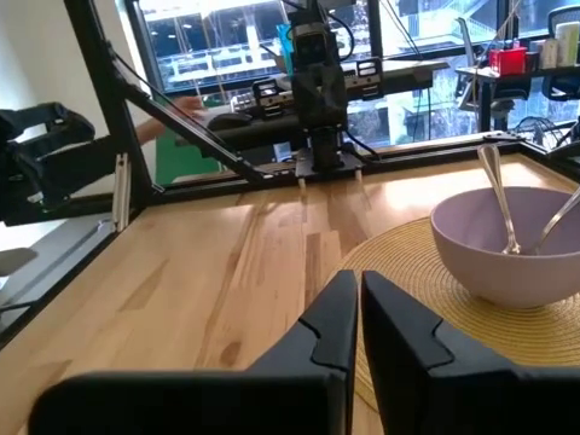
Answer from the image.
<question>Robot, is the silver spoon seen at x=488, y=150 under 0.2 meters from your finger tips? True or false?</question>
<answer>False</answer>
